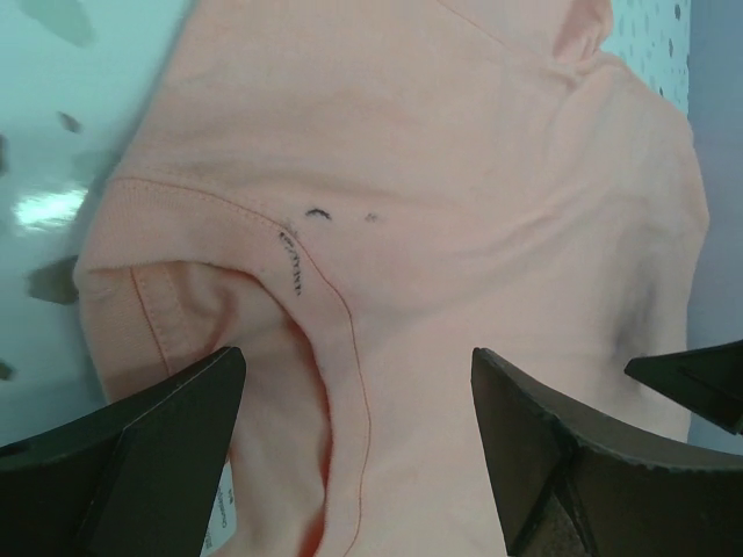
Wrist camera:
### Which way should I jog the tool to line it up with the white care label at (223, 522), left or right?
Left

### Are the gripper and the pink cloth at (362, 192) aligned to within 0.031 m?
Yes

### gripper pushed 0.035 m where it points... still short of the pink cloth at (362, 192)?
Yes

